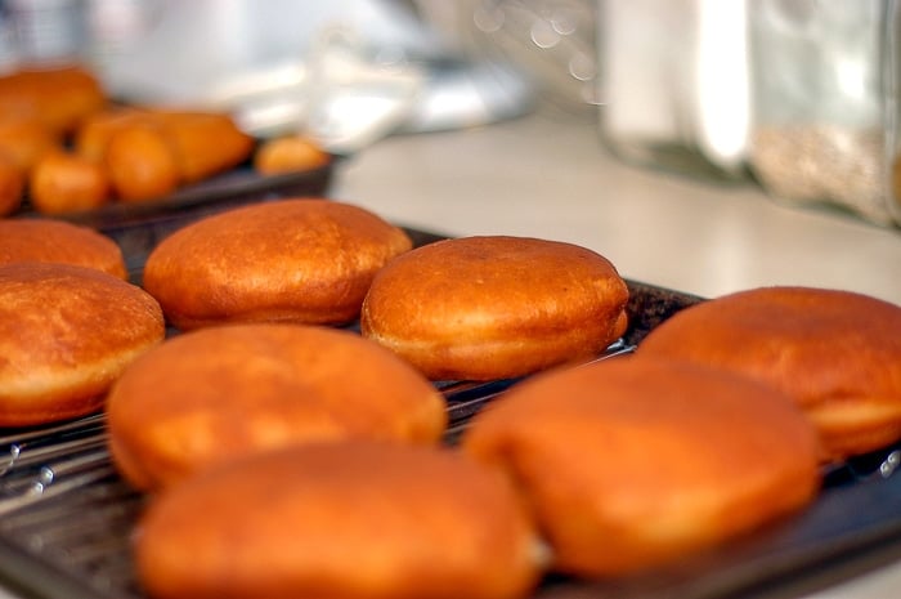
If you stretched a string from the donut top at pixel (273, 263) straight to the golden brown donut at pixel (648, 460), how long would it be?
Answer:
About 19.9 cm
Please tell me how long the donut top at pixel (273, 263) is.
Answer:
About 8.8 cm
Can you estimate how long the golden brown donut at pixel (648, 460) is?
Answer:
About 8.8 cm
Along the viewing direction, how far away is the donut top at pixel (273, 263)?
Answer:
About 68.1 cm
